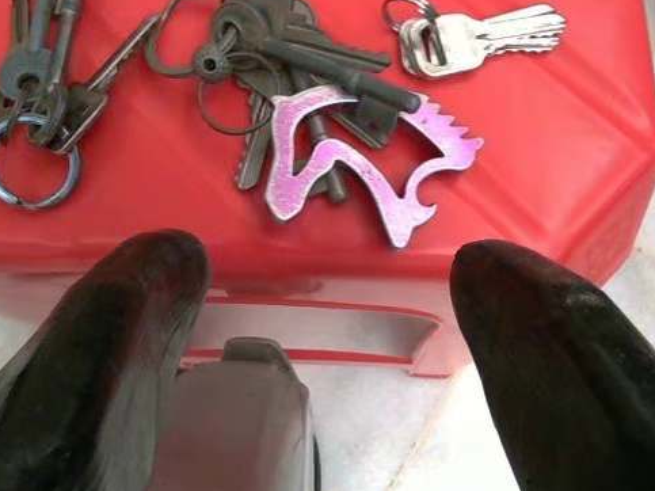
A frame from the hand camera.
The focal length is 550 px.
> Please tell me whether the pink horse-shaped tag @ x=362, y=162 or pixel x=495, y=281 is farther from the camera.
The pink horse-shaped tag @ x=362, y=162 lies farther out.
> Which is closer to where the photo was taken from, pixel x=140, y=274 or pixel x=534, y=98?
Pixel x=140, y=274 is nearer.
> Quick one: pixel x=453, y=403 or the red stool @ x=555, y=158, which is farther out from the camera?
Pixel x=453, y=403 is further away.
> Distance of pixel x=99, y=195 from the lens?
Looks like 15.1 centimeters.
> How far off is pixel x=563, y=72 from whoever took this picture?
It's roughly 15.9 centimeters from the lens.
